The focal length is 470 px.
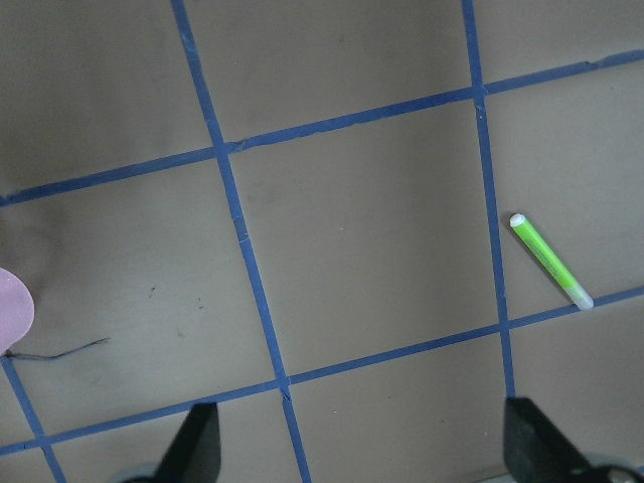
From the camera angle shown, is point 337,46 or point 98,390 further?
point 98,390

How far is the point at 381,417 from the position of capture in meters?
0.506

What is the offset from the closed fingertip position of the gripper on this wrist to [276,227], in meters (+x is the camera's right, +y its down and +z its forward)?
(-0.057, -0.070, 0.277)

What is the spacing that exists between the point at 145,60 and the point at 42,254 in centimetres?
19.5

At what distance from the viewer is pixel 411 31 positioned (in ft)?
1.327

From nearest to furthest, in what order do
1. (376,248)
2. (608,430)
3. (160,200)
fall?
1. (160,200)
2. (376,248)
3. (608,430)

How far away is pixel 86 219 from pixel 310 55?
244 millimetres

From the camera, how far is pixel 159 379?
465 millimetres

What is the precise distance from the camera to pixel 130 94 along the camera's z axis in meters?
0.392

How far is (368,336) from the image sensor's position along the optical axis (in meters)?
0.478

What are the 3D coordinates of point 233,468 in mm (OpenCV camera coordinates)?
(-97, 243, 502)

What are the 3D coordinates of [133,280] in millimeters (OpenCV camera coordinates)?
(-177, 36, 435)

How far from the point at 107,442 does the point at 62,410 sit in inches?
2.17

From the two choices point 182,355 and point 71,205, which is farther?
point 182,355

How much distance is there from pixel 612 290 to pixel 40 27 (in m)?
0.591

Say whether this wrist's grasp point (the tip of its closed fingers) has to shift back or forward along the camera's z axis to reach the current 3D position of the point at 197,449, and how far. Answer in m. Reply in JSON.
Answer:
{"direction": "back", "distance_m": 0.039}

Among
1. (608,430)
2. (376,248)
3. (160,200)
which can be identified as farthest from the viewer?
(608,430)

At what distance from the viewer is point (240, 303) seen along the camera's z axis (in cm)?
45.3

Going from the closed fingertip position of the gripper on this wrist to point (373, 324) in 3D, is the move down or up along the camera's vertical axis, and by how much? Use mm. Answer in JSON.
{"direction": "down", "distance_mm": 27}

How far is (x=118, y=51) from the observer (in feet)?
1.257

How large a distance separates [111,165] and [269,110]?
14.5 centimetres

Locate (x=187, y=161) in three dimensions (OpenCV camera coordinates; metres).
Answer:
(-0.120, -0.071, 0.412)

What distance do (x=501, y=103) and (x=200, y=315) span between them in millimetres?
345

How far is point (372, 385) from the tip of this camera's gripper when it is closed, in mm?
349

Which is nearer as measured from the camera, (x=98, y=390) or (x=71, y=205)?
(x=71, y=205)

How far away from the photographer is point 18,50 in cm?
37.4

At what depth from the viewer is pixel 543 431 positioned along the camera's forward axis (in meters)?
0.122
